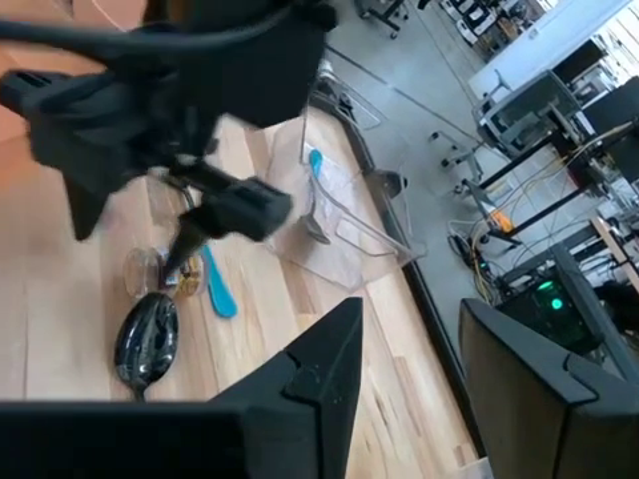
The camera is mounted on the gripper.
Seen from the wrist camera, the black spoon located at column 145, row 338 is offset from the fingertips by 17.0 cm to the left.
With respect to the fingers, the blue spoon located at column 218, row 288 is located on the left.
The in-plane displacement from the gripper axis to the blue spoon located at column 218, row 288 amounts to 14.9 cm to the left and 12.0 cm down.
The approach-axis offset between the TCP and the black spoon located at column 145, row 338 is 16.4 cm.
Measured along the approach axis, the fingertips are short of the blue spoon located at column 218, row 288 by 25.5 cm.
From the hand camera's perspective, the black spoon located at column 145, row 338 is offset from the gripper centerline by 11.4 cm down.
